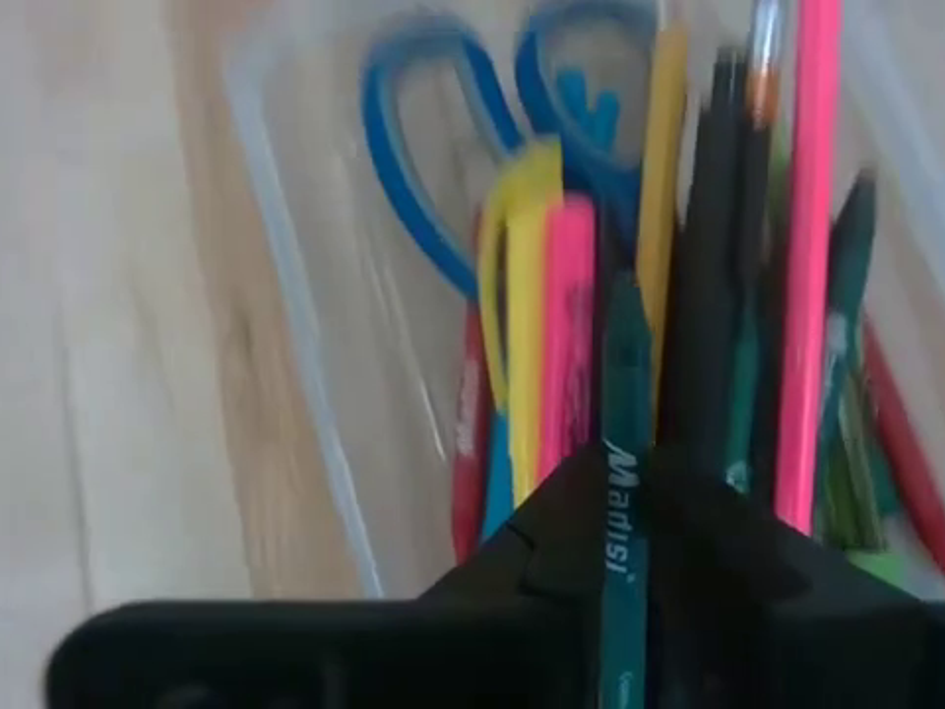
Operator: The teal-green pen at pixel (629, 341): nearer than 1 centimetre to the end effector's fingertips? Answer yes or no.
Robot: No.
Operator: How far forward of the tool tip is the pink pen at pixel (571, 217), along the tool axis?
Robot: 0.031 metres ahead.
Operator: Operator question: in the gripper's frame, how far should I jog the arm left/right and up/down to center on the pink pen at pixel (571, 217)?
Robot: Go 0.009 metres to the left and 0.038 metres up.
